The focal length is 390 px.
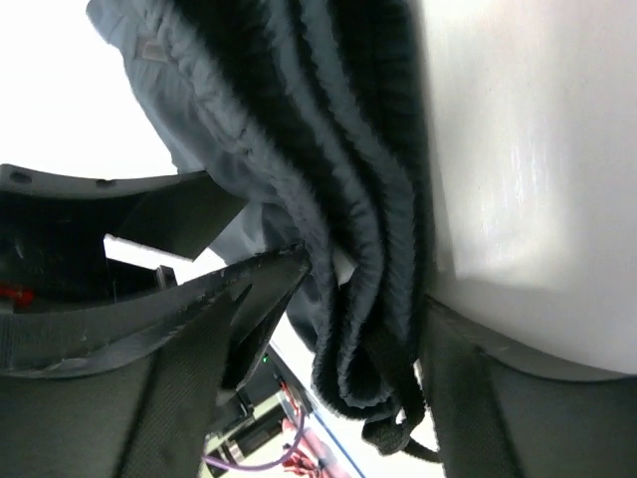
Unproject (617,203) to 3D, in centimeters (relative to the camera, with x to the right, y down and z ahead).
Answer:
(5.0, -0.6, 6.5)

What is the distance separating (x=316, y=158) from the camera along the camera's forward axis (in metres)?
0.11

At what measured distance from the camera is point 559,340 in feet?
0.29

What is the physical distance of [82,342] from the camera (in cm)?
12.5

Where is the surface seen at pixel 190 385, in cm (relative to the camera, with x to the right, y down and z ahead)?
(-3.4, 3.7, 9.9)

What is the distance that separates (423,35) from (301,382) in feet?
1.65

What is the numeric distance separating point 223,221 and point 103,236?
0.198 feet

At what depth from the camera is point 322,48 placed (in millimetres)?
96

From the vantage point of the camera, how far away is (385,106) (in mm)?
97

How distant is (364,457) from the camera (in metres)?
0.36

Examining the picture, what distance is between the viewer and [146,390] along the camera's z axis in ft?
0.25

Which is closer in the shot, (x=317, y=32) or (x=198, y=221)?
(x=317, y=32)

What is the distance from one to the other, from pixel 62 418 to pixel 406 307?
3.68 inches

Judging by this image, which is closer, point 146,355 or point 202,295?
point 146,355

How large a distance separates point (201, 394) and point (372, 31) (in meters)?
0.10

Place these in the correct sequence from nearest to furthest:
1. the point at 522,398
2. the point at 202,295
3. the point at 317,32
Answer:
the point at 522,398
the point at 317,32
the point at 202,295

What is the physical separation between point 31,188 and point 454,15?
179 mm

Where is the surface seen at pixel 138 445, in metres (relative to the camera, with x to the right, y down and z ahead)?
(-0.035, 0.039, 0.074)

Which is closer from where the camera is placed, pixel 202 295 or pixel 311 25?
pixel 311 25

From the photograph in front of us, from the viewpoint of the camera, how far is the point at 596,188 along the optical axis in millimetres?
67

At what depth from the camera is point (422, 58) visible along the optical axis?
0.276 ft

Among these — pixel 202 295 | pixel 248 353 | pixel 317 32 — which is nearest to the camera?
pixel 317 32

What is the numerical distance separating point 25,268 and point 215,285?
0.268ft
